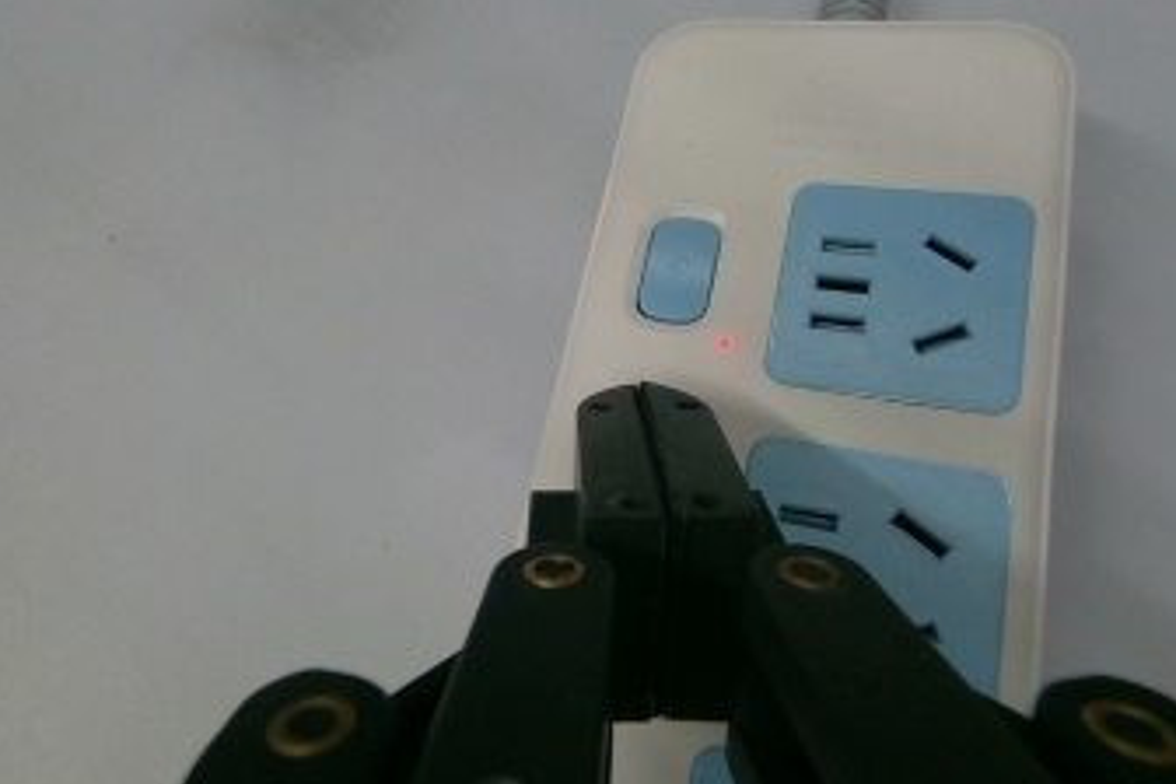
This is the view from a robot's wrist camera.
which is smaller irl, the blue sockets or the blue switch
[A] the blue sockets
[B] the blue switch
[B]
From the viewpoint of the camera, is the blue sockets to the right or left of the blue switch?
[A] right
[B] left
[A]
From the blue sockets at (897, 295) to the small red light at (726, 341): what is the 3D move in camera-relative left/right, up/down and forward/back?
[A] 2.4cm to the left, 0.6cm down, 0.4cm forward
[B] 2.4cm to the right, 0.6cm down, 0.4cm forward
[A]
